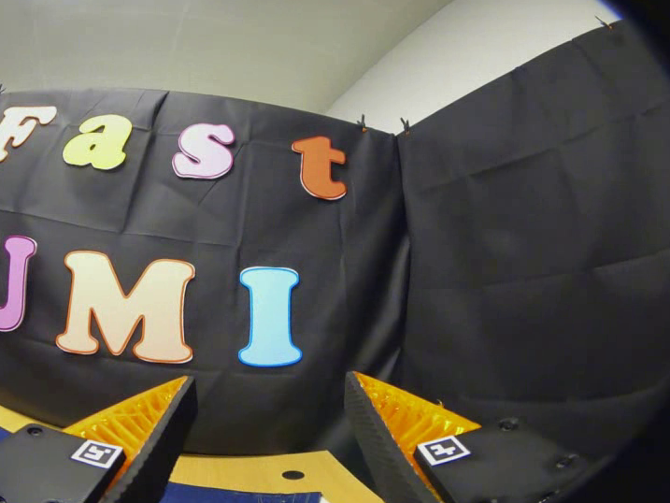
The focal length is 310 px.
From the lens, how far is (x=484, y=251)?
0.755 m

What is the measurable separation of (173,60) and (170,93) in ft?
5.742

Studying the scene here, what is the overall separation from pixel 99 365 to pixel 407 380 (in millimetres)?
887

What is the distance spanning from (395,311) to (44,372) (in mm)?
1060

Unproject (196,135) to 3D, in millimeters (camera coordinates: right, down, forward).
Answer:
(-439, -439, 842)

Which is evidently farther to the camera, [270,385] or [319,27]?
[319,27]

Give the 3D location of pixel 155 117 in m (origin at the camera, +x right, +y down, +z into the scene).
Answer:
(-0.585, -0.524, 0.788)

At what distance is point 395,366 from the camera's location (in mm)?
909

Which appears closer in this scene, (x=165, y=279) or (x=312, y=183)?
(x=165, y=279)

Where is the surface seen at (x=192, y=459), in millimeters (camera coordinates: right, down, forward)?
(-332, 639, 547)

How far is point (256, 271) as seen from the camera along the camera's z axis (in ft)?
2.494

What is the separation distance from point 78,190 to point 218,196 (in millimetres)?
430

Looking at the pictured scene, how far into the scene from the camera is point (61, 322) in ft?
1.629

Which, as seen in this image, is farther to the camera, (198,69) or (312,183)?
(198,69)

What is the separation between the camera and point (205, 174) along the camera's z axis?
0.803 metres

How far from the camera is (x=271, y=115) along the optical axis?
100.0 centimetres

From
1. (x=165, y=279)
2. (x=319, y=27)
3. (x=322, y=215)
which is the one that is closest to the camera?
(x=165, y=279)

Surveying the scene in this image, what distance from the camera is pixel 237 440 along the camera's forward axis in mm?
630

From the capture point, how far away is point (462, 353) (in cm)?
73.4

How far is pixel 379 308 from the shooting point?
921 mm

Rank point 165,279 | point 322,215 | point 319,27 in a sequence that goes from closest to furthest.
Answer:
point 165,279, point 322,215, point 319,27

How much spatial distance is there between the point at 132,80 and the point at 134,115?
2.116 metres

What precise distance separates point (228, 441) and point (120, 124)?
3.774ft
